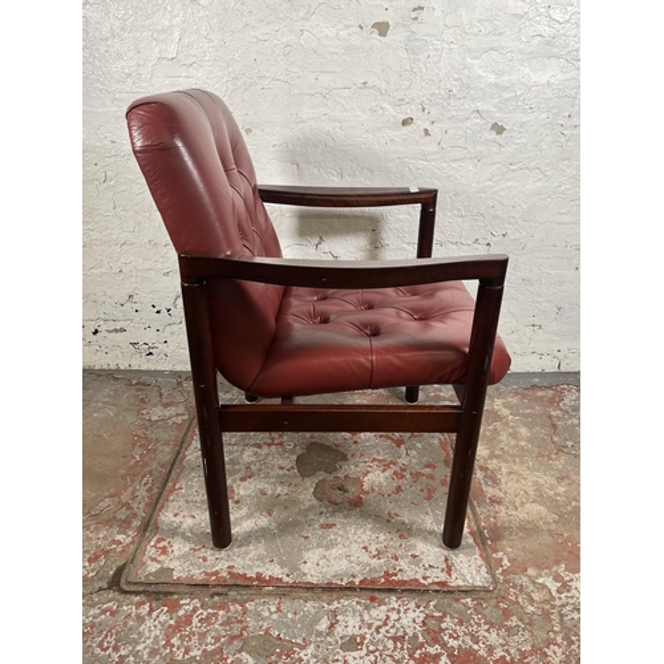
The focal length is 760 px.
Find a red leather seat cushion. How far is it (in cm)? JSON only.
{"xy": [371, 340], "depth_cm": 140.1}
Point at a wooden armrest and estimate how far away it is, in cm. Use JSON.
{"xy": [344, 270], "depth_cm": 126.6}
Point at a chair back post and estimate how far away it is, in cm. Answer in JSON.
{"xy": [207, 407], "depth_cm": 138.8}
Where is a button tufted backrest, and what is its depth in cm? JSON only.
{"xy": [211, 213], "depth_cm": 126.6}
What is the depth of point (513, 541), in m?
1.55
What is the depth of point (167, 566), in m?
1.48
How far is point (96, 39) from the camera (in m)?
1.80
